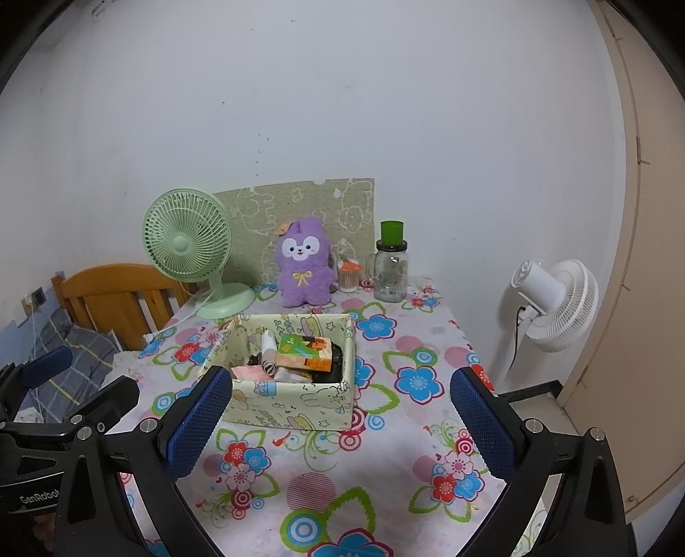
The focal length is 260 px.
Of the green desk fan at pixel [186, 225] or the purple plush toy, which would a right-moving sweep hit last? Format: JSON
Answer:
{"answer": "the purple plush toy"}
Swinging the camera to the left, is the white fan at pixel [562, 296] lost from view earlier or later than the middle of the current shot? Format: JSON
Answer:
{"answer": "earlier"}
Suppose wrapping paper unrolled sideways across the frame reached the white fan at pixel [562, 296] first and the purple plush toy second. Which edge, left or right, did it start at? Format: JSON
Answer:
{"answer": "right"}
